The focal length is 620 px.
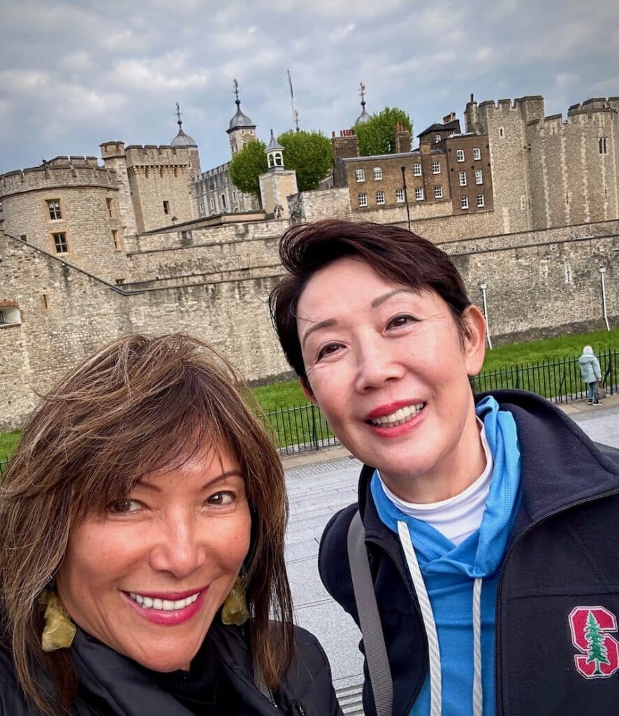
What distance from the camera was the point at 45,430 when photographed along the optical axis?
1.37 meters

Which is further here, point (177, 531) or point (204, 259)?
point (204, 259)

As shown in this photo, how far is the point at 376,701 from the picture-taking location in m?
1.65

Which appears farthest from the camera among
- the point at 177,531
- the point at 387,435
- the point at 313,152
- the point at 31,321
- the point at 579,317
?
the point at 313,152

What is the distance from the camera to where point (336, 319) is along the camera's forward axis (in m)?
1.66

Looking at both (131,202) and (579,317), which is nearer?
(579,317)

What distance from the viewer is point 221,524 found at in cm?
140

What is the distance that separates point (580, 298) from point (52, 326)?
66.3 feet

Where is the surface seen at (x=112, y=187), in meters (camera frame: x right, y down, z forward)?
(-9.01, -7.83, 28.27)

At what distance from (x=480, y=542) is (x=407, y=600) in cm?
29

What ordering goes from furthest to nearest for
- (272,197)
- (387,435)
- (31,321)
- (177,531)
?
(272,197) > (31,321) > (387,435) > (177,531)

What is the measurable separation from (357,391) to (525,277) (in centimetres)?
2500

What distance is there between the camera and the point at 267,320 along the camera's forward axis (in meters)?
22.7

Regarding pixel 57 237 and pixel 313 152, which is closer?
pixel 57 237

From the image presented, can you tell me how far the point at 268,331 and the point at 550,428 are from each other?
20990mm

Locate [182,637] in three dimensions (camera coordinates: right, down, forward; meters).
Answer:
(-0.28, 0.62, 1.37)

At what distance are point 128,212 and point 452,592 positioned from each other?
3882 centimetres

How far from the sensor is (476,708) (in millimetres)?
1523

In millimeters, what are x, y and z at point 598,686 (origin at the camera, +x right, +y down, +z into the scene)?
(657, 747, 1402)

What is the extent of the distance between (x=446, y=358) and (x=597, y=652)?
76 centimetres

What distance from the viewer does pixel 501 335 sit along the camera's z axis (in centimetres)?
2480

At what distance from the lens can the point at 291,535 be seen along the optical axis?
5.48 meters

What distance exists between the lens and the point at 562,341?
23.4 meters
